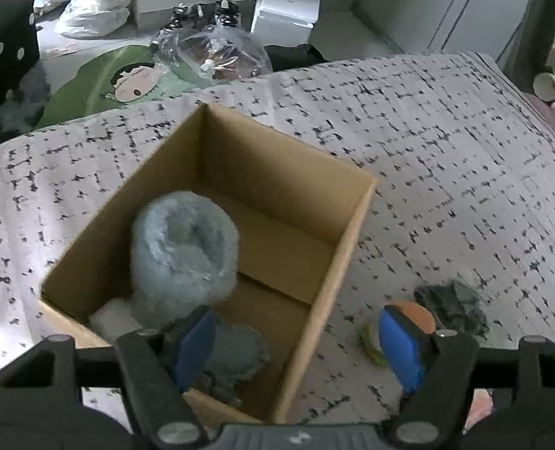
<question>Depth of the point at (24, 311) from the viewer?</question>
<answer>Approximately 27.5 centimetres.</answer>
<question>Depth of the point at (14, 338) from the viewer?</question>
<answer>Approximately 26.1 centimetres.</answer>
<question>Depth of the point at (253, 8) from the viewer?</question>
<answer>Approximately 128.7 centimetres.</answer>
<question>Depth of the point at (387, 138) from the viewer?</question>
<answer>Approximately 46.0 centimetres.</answer>
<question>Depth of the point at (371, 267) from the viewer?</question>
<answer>Approximately 36.3 centimetres.</answer>
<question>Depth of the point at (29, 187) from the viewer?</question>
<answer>Approximately 33.0 centimetres.</answer>
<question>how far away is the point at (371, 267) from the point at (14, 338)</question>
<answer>31.2 centimetres or so.</answer>
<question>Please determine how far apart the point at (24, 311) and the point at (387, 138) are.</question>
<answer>Close to 41.7 centimetres.</answer>
